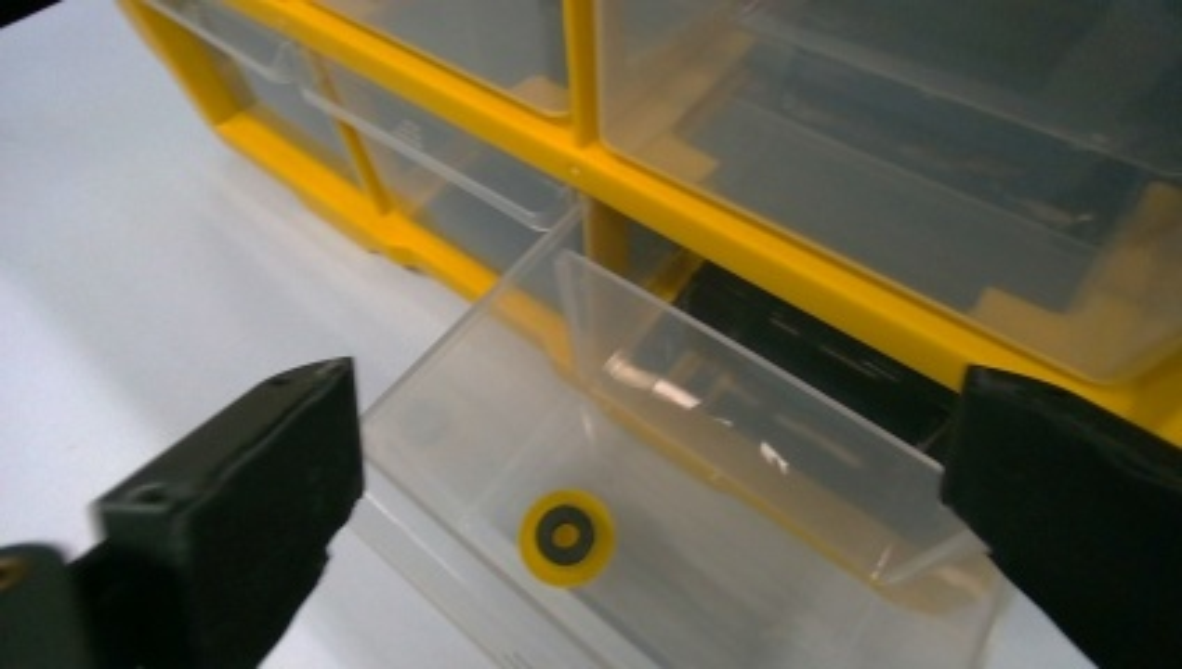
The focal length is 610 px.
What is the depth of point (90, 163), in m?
0.340
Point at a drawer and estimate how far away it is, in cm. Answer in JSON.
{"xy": [932, 149], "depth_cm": 9.5}
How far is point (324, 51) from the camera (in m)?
0.187
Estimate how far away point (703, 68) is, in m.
0.112
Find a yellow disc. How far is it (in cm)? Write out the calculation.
Pixel: (567, 533)
Opposite edges: (533, 572), (602, 503)
Apparent span = sqrt((602 - 533)^2 + (572 - 503)^2) = 98 px
Physical span ≈ 2.9 cm
Depth = focal length * physical span / apparent span = 610 * 2.9 / 98 = 18.1 cm
